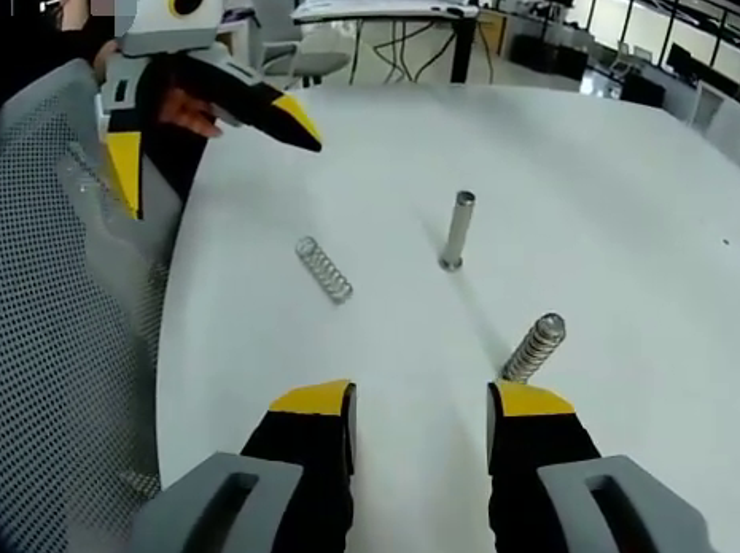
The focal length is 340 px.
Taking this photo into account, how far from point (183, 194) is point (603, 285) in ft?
1.234

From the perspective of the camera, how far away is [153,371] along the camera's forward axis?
180 millimetres

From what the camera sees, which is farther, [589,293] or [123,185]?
[589,293]

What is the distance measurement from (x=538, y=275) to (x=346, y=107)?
0.345 metres

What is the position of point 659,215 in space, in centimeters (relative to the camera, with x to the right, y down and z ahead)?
(33.3, -6.1, 28.0)

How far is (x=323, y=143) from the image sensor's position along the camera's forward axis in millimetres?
346

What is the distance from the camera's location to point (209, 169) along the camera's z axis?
310 mm

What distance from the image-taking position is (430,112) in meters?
0.421

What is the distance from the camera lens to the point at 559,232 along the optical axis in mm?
255

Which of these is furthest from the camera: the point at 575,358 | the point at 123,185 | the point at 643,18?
the point at 643,18

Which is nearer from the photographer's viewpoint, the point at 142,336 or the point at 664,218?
the point at 142,336

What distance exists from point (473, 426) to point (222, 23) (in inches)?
82.93

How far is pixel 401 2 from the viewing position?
37.2 centimetres

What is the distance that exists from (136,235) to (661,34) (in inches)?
234.33

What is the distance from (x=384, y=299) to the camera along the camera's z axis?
0.209 m

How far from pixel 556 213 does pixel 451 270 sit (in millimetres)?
135

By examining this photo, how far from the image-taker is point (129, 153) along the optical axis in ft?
0.422

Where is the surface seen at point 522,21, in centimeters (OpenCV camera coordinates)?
(204.9, -352.8, 333.8)

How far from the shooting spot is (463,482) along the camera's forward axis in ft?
0.443

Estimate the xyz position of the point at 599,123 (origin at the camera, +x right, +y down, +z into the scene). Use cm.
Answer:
(41.5, -27.4, 46.5)

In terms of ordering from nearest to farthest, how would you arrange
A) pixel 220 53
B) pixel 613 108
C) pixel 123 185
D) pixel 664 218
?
pixel 123 185 → pixel 220 53 → pixel 664 218 → pixel 613 108

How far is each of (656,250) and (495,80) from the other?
11.404 ft

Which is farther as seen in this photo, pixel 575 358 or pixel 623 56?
pixel 623 56
